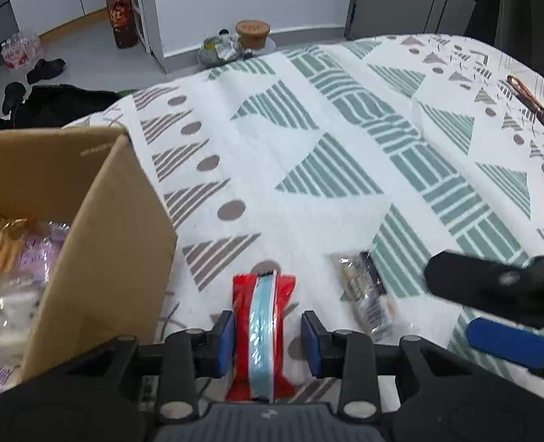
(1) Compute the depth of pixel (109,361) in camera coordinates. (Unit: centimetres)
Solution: 8
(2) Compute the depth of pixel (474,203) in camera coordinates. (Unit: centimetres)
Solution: 20
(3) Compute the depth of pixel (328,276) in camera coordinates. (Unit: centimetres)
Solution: 17
